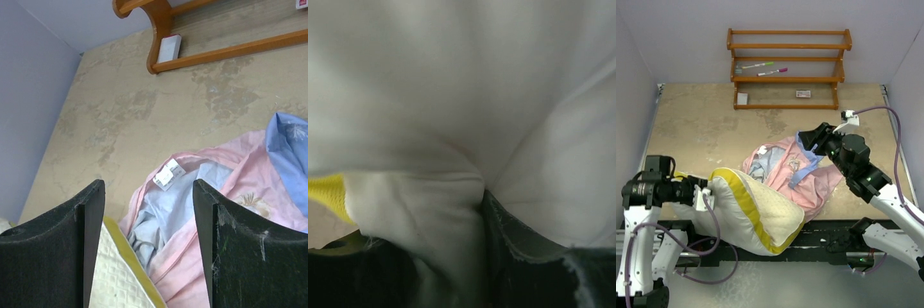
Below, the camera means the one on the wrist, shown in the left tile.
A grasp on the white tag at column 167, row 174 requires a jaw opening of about 28 millimetres.
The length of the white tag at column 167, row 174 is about 50 millimetres.
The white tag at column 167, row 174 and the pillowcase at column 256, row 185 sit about 139 millimetres from each other.
